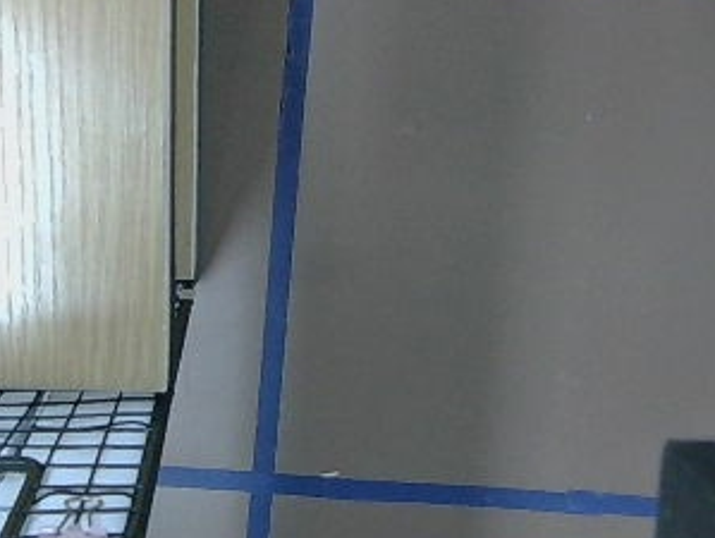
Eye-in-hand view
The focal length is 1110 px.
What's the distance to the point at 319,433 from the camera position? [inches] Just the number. 19.5
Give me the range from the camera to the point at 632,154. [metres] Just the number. 0.490
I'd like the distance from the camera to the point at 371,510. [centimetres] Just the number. 50.5
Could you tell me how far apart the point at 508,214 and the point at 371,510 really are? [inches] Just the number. 5.7
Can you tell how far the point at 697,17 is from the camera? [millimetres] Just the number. 483
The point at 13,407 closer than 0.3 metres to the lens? No
